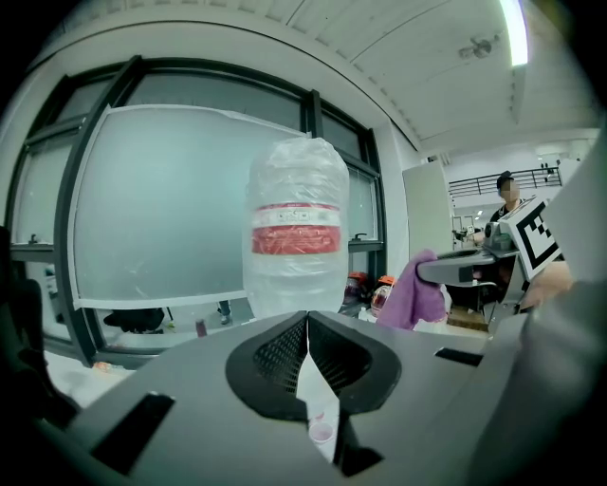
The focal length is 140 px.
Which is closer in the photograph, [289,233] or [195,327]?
[289,233]

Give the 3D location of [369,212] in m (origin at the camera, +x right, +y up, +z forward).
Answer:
(0.699, 0.321, 1.436)

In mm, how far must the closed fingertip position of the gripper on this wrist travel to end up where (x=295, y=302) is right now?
161

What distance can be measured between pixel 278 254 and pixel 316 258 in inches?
2.81

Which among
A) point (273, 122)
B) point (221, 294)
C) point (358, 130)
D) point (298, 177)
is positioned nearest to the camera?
point (298, 177)

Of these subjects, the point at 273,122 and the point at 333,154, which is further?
the point at 273,122

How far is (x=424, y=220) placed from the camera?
1.089m

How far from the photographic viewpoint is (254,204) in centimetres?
27.9

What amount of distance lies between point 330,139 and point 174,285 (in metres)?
1.719

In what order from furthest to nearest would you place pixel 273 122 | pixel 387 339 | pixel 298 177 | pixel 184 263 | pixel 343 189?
1. pixel 273 122
2. pixel 184 263
3. pixel 343 189
4. pixel 298 177
5. pixel 387 339

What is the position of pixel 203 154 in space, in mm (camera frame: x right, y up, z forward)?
(-581, 510, 652)

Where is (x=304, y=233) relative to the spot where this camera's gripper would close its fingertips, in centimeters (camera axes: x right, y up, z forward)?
(-0.6, 7.0, 15.3)

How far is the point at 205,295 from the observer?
26.35 inches

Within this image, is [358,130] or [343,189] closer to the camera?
[343,189]

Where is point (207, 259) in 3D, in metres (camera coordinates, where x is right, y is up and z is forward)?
(-0.523, -0.095, 0.687)

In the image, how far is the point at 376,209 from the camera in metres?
1.463

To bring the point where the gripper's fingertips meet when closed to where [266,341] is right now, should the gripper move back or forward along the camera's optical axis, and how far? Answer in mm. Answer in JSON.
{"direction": "back", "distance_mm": 47}

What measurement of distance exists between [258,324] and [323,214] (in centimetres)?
23.1

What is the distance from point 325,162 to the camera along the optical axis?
10.51 inches

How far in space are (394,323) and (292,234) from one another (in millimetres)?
222

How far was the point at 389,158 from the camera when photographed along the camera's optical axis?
4.421 ft

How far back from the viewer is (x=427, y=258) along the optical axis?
0.525ft

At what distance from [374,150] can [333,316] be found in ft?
6.518

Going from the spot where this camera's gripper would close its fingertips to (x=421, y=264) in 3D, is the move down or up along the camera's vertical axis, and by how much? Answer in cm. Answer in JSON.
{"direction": "up", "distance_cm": 2.3}

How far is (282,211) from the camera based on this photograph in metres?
0.259

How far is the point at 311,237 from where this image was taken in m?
0.266

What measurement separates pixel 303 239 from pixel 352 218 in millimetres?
1136
